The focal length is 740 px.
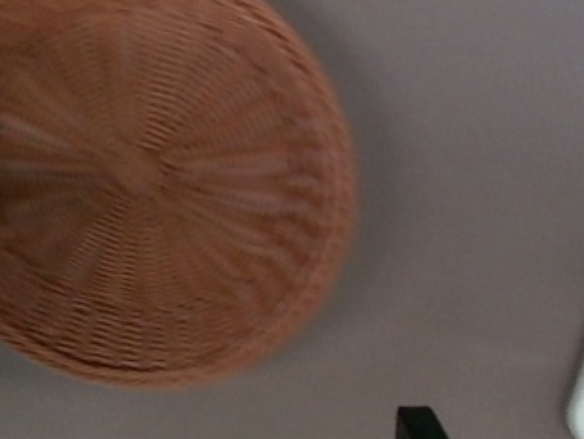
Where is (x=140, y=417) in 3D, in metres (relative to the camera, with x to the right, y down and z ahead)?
(-0.121, 0.156, 0.591)

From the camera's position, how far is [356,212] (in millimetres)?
515

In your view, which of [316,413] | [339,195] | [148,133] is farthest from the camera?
[316,413]

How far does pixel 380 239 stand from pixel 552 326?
0.14 meters

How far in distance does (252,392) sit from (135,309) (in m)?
0.12

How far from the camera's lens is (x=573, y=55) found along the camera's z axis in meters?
0.47

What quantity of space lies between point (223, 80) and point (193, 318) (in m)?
0.17

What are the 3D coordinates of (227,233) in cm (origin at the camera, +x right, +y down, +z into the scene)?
(-4.5, 0.9, 51.2)

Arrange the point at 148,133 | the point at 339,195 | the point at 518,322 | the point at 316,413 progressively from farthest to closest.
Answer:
the point at 316,413, the point at 518,322, the point at 148,133, the point at 339,195

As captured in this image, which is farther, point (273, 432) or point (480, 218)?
point (273, 432)

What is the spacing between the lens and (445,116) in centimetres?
48.7

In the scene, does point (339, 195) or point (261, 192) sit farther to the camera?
point (261, 192)

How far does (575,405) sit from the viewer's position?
0.55 metres

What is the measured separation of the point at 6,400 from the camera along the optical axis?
594mm

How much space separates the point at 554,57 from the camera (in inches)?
18.44

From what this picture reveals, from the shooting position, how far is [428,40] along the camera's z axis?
0.47 m

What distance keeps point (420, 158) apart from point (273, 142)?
0.10 meters

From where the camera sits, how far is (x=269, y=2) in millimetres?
467

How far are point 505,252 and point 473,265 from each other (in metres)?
0.02

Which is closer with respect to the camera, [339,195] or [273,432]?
[339,195]

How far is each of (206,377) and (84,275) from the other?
4.58 inches

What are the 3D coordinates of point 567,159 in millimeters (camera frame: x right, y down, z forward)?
(185, -40, 492)

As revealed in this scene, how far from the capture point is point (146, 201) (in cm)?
50.9
